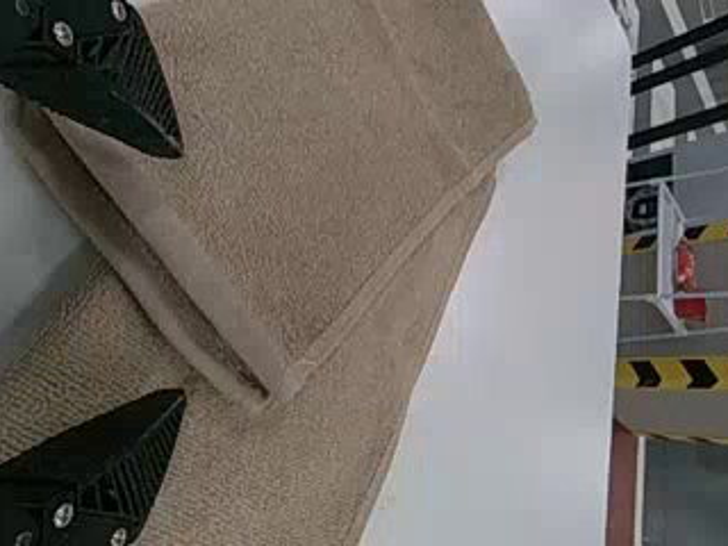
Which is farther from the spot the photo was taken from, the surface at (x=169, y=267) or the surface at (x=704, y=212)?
the surface at (x=704, y=212)
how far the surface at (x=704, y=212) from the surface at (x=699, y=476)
228.7 centimetres
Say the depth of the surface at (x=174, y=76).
21.1 centimetres
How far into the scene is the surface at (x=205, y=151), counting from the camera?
21.5 centimetres
